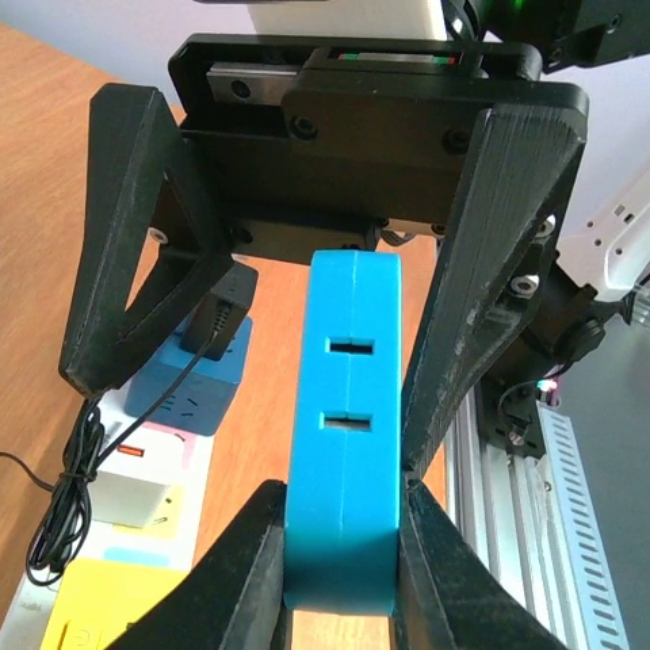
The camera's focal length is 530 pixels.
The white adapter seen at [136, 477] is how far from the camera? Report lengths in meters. 0.252
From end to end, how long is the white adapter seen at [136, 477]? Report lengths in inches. 2.3
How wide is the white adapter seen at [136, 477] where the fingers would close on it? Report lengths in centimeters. 3.4
